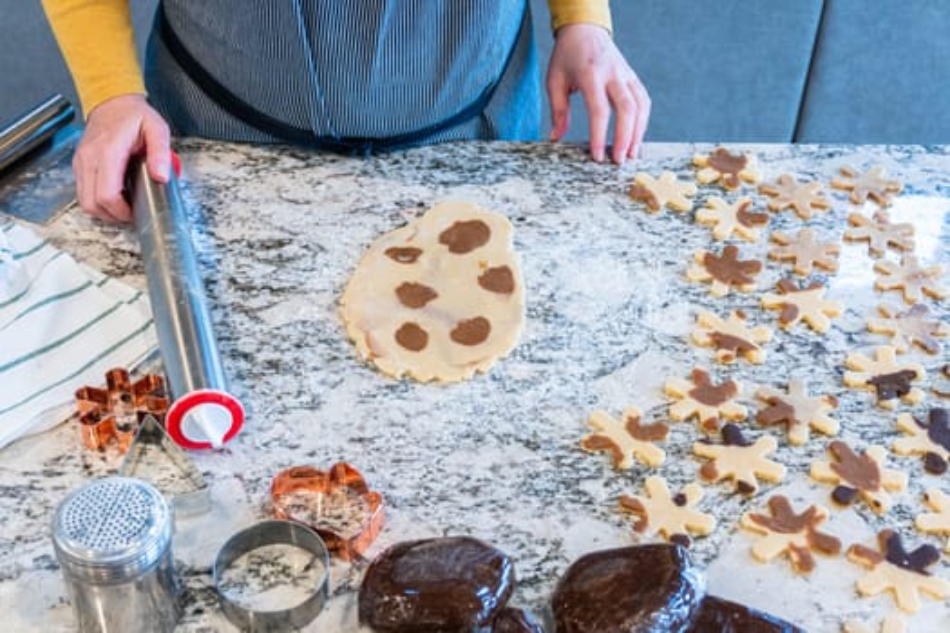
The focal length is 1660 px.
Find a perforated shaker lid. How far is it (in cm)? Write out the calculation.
Position in the image: (113, 529)
Endpoints: (55, 547), (169, 512)
Span in the image = sqrt((169 - 55)^2 + (547 - 512)^2) = 119 px
Physical span ≈ 8.5 cm
Distance from the camera = focal length * physical span / span in the image = 1660 * 8.5 / 119 = 118.6 cm
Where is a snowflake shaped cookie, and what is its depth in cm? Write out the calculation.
Position in the image: (858, 476)
Endpoints: (815, 462), (902, 489)
Span in the image = sqrt((902 - 815)^2 + (489 - 462)^2) = 91 px
Physical span ≈ 7.5 cm
Distance from the camera = focal length * physical span / span in the image = 1660 * 7.5 / 91 = 136.8 cm
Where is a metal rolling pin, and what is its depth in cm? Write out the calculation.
Position in the image: (183, 317)
Endpoints: (143, 161), (212, 447)
Span in the image = sqrt((212 - 143)^2 + (447 - 161)^2) = 294 px
Physical span ≈ 24.9 cm
Distance from the camera = focal length * physical span / span in the image = 1660 * 24.9 / 294 = 140.6 cm
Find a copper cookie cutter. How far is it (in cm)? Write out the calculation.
Position in the image: (330, 505)
Endpoints: (275, 476), (379, 532)
Span in the image = sqrt((379 - 275)^2 + (532 - 476)^2) = 118 px
Physical span ≈ 9.4 cm
Distance from the camera = focal length * physical span / span in the image = 1660 * 9.4 / 118 = 132.2 cm
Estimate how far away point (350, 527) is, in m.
1.312
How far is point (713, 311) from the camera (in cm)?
151.4
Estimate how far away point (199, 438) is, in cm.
134.2
